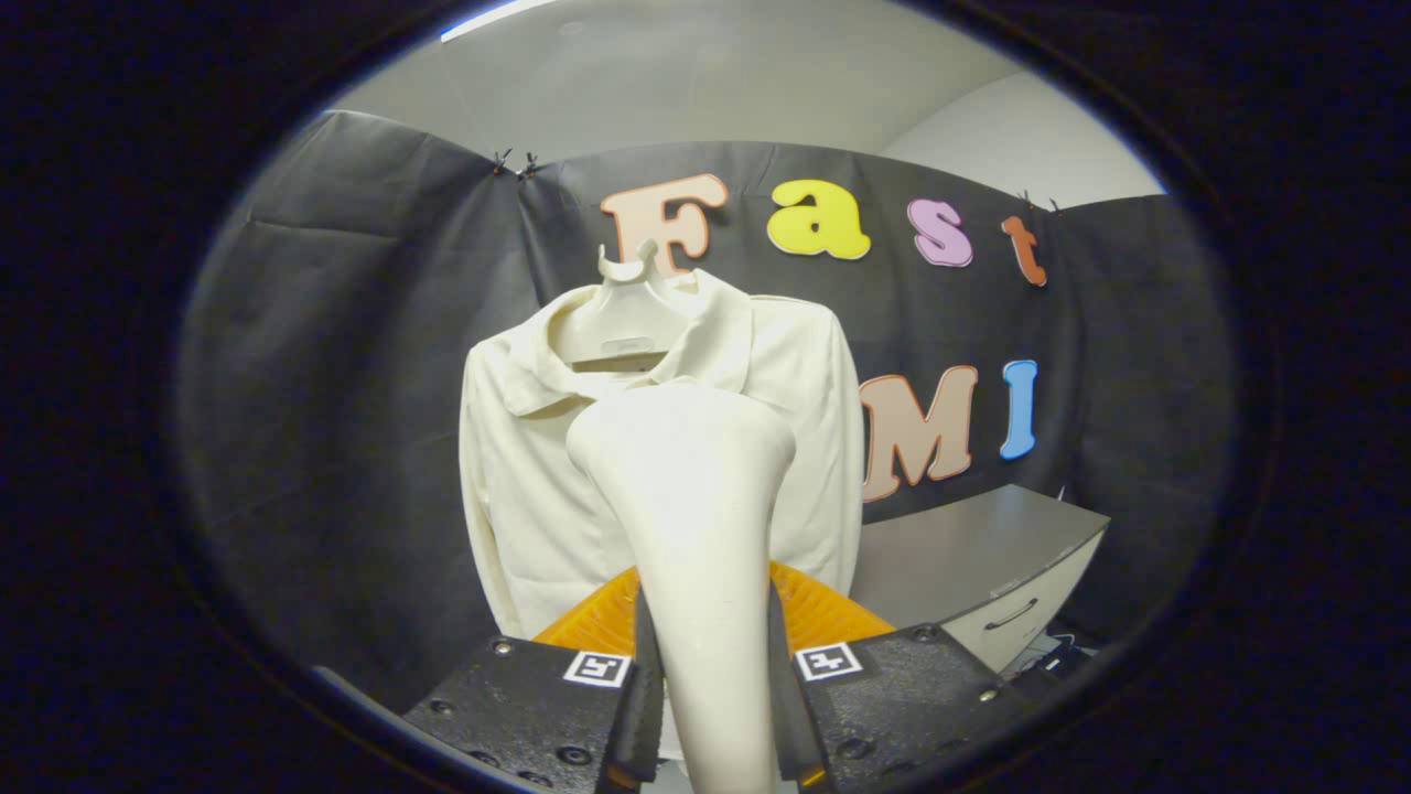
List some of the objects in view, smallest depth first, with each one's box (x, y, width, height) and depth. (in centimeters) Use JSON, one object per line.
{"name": "cream shirt", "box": [459, 269, 406, 370], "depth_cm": 29.9}
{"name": "white clothes hanger", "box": [548, 239, 146, 126], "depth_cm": 31.1}
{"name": "orange letter", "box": [601, 174, 127, 102], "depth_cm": 66.0}
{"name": "yellow letter", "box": [766, 180, 104, 79], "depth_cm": 67.7}
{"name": "purple letter", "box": [907, 198, 66, 69], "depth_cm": 68.3}
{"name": "orange letter", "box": [860, 366, 118, 136], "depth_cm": 71.4}
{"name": "blue letter", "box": [1000, 361, 37, 99], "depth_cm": 74.4}

